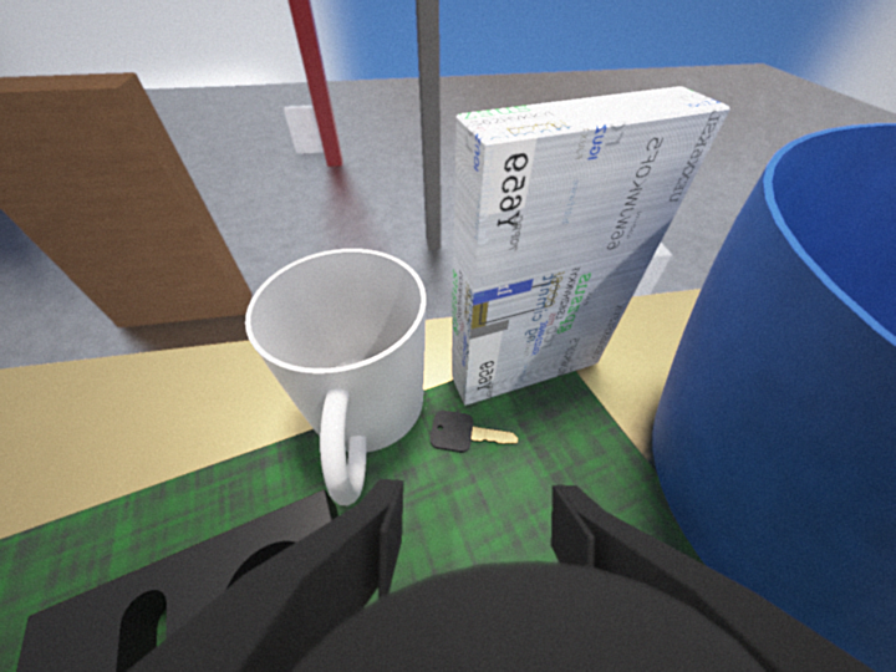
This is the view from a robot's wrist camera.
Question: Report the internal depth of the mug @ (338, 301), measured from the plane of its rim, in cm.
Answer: 9.1

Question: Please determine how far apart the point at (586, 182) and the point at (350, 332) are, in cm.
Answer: 17.7

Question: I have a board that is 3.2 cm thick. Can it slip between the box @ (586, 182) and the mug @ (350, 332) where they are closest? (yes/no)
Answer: No

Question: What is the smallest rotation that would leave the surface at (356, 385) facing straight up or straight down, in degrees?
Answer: 88

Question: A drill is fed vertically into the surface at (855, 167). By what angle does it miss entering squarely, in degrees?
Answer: 87

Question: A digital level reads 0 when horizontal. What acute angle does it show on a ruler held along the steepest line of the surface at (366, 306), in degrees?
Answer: 87

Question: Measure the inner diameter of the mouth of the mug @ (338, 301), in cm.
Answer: 8.4

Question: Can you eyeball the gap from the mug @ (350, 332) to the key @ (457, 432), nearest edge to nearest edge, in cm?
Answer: 1.0

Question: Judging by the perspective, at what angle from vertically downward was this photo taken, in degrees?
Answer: 41

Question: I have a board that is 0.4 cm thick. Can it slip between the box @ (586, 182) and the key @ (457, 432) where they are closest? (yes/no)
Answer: Yes

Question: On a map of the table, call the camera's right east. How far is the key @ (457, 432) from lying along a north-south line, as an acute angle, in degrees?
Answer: 81

